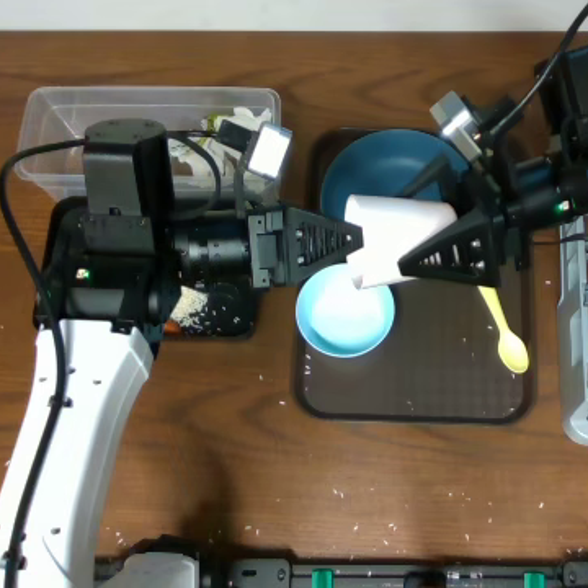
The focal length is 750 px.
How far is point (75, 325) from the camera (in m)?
0.49
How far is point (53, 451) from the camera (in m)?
0.44
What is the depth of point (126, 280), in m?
0.51
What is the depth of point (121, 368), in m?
0.48
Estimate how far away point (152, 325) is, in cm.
52.7
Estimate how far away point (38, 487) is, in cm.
42.9
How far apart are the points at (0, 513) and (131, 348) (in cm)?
12.2
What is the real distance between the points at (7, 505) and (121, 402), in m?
0.09
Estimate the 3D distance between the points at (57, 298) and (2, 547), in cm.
16.3
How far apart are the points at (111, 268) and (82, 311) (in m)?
0.04
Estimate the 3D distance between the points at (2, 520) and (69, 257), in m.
0.18
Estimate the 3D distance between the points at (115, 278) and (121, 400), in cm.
8.3
